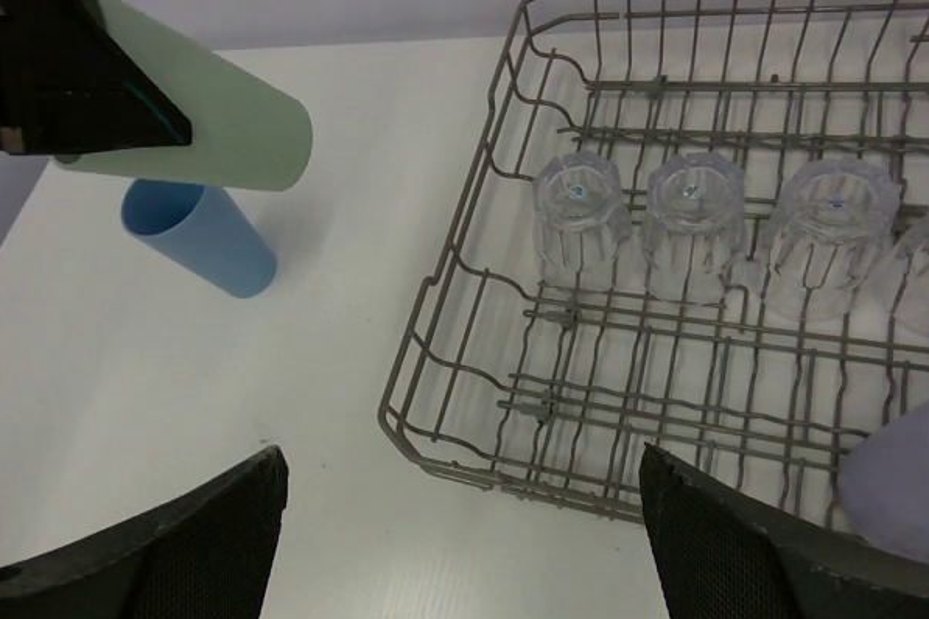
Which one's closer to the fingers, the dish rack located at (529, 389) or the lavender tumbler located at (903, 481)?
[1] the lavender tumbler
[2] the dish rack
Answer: [1] the lavender tumbler
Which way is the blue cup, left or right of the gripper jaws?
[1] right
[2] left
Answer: [2] left
